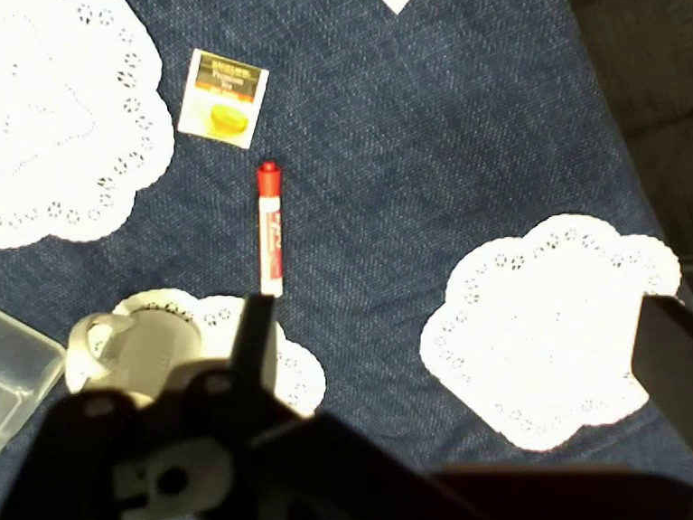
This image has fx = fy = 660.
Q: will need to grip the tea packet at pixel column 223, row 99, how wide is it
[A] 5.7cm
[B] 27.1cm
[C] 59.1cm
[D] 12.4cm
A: A
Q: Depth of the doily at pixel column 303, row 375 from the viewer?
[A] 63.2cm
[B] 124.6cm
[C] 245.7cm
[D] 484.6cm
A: A
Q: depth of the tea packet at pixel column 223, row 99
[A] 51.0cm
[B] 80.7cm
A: A
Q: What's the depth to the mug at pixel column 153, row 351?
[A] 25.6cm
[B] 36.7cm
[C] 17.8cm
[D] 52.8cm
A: D
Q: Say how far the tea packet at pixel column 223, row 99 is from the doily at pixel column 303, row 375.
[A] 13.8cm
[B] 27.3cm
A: B
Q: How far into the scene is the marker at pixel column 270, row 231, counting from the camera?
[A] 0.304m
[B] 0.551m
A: B
